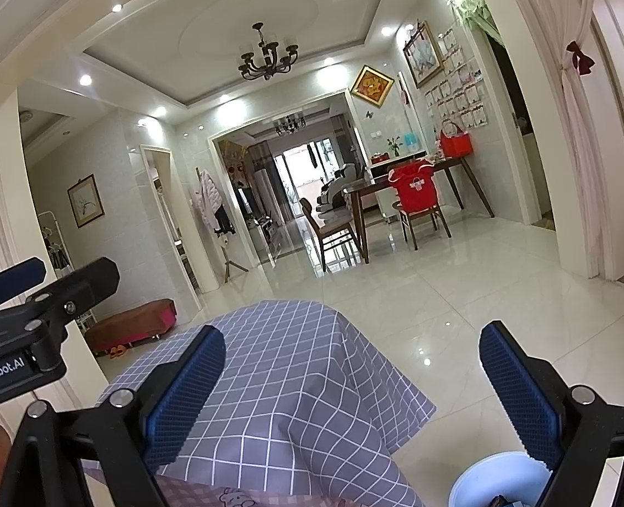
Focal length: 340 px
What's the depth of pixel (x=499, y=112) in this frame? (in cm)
223 centimetres
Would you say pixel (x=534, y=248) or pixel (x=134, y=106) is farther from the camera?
pixel (x=134, y=106)
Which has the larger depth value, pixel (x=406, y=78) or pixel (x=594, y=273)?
pixel (x=406, y=78)
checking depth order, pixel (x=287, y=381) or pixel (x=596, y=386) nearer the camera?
pixel (x=287, y=381)
